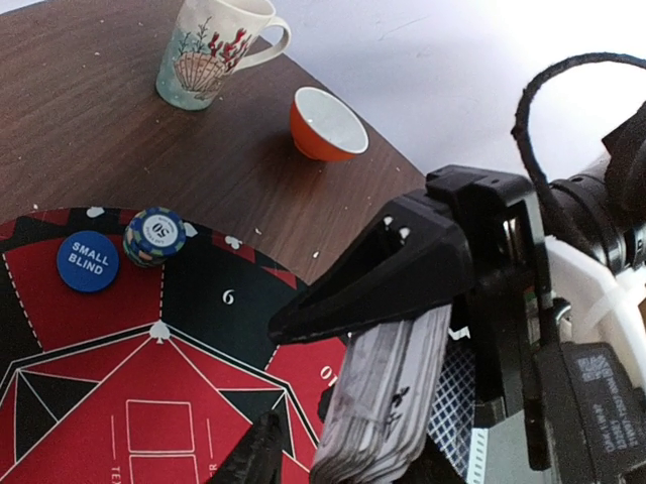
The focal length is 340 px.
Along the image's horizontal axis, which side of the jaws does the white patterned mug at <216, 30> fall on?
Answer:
left
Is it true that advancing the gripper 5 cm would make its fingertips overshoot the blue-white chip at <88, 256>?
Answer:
no
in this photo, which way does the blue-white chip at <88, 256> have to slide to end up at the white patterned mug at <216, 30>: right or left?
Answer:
right
